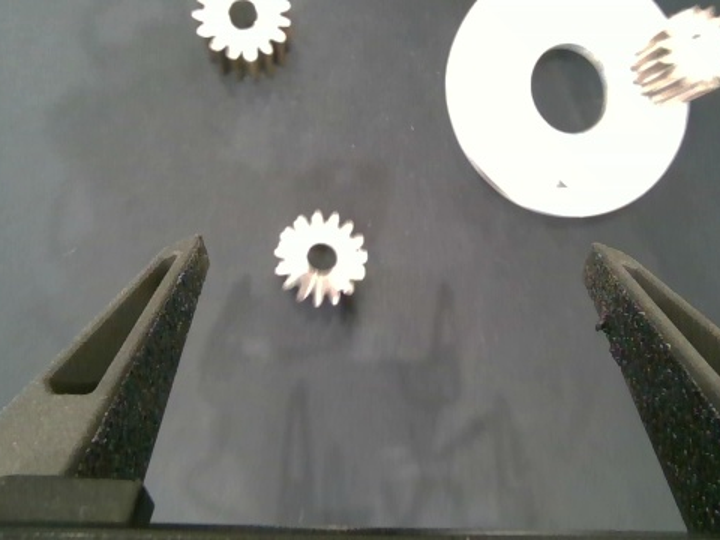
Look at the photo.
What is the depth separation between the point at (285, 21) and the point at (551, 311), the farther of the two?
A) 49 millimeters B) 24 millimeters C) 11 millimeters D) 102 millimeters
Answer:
A) 49 millimeters
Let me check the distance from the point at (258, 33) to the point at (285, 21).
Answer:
14 millimeters
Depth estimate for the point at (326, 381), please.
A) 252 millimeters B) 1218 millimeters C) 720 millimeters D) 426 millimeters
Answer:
A) 252 millimeters
